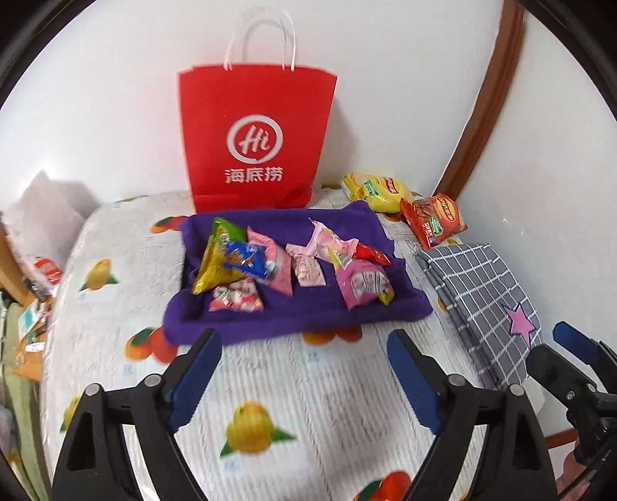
The width of the blue snack packet at (243, 256) is 51 mm.
Ranking the yellow packet at (382, 194) and the red paper bag by depth, the farther comes out as the yellow packet.
Relative to the camera, the purple towel sits at a depth of 278 mm.
